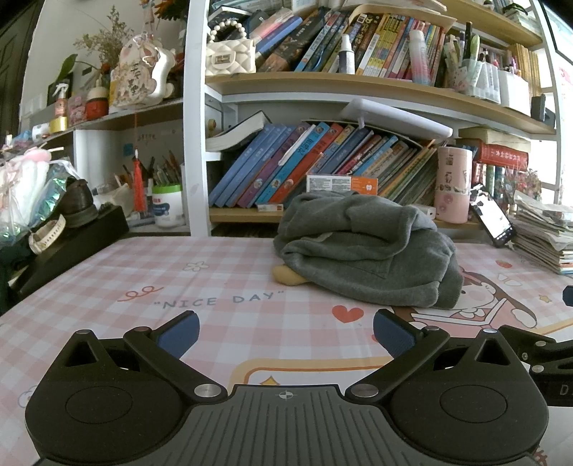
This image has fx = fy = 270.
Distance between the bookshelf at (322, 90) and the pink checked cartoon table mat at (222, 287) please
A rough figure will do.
46 centimetres

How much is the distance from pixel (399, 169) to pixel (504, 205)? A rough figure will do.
32 centimetres

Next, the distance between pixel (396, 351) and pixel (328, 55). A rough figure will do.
59 centimetres

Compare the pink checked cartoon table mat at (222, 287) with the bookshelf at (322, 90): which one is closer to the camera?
the pink checked cartoon table mat

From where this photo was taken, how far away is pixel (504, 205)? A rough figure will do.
51 centimetres

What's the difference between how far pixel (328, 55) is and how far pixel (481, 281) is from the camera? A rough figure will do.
15 centimetres

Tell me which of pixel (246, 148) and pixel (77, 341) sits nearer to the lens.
pixel (77, 341)

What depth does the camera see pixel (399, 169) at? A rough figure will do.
54 centimetres

